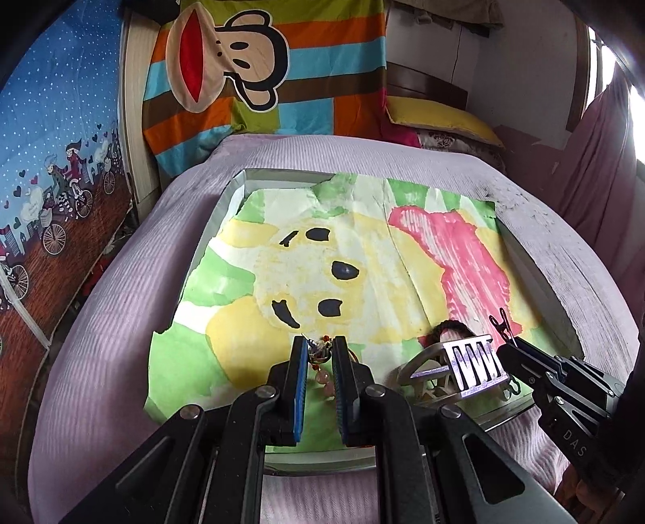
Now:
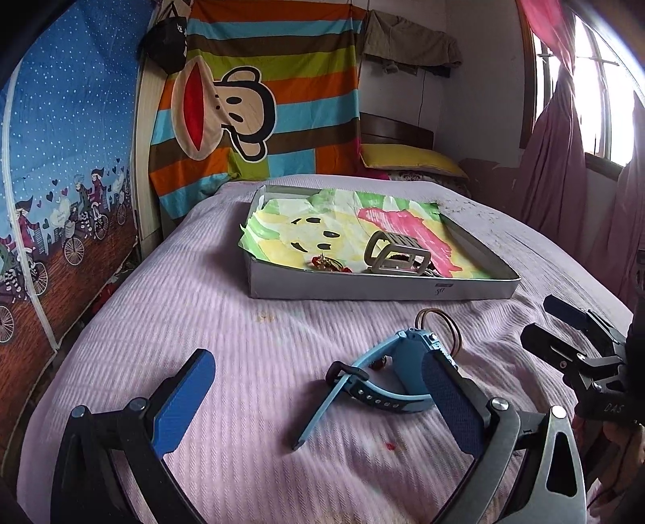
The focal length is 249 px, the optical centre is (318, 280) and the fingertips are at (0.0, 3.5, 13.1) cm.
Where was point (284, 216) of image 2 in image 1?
[271, 227]
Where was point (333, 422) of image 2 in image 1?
out of view
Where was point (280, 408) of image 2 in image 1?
out of view
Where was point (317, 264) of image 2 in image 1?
[313, 369]
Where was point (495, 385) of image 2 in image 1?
out of view
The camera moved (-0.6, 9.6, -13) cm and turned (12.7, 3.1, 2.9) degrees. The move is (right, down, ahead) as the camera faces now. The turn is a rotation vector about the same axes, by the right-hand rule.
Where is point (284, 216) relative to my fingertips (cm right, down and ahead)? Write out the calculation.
In image 1: (271, 227)
Lens distortion: small
Without the rotation = (271, 227) rotated by (-12.7, -3.1, -2.9) degrees = (257, 285)
Shift in y = 285 − 216 = 69 px
Pixels from centre = 285 − 280 = 5 px
Depth = (focal length × move down − pixels from centre × move ahead) / shift = (249 × 9.6 − 5 × (-13)) / 69 = (2390.4 − (-65)) / 69 = 2455.4 / 69 = 35.6 cm
Right of the camera ≈ -5.1 cm
Down from the camera ≈ -9.5 cm
From the fingertips = (right, down, depth) − fingertips = (-5.1, -9.5, 35.6) − (0.0, 3.5, 13.1) = (-5.1, -13.0, 22.5) cm
Would closing now pinch that exact spot? no
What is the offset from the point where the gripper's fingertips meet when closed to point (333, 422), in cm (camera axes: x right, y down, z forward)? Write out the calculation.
In image 1: out of view, so can't triangulate
Depth by eye ≈ 11.5 cm
Right of the camera ≈ 0.8 cm
Down from the camera ≈ 7.4 cm
From the fingertips = (right, down, depth) − fingertips = (0.8, 7.4, 11.5) − (0.0, 3.5, 13.1) = (0.8, 3.9, -1.6) cm
Would closing now pinch that exact spot? no
